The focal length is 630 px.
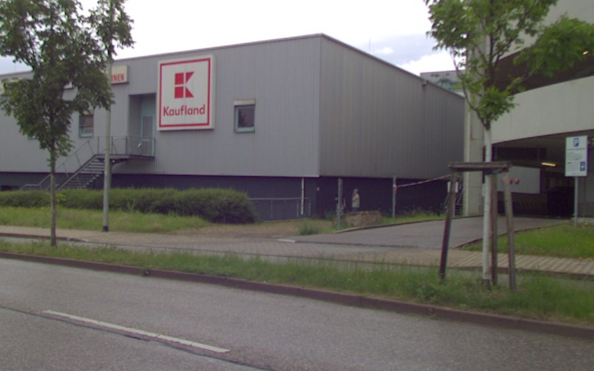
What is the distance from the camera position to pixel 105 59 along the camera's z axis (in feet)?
49.5

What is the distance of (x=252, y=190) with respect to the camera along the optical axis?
33.8m

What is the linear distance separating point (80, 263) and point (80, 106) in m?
3.18

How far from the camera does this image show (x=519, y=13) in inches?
336

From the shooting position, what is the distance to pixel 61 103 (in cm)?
1317

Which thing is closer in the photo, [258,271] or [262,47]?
[258,271]

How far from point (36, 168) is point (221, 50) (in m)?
17.0

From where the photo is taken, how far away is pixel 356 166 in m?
35.7

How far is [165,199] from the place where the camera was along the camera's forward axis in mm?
26474

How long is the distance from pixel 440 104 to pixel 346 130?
17350mm

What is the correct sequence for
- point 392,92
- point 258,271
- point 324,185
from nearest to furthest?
point 258,271
point 324,185
point 392,92

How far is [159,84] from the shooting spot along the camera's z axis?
36.3 m

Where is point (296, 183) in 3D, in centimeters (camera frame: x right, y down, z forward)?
(-8, -9, 3270)

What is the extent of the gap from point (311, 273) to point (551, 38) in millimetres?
4647

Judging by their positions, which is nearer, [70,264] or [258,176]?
[70,264]

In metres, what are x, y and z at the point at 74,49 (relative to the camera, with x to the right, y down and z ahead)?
(-5.00, -2.99, 13.64)

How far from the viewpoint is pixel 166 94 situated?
36.1 meters

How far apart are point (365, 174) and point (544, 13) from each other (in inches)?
1101

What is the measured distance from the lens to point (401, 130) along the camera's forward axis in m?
42.1

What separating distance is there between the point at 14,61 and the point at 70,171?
2856 cm

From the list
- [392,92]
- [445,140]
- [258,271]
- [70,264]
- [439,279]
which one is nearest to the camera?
[439,279]

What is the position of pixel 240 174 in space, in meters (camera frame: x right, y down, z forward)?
(-3.03, -0.58, 33.80)

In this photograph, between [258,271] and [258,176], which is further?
[258,176]
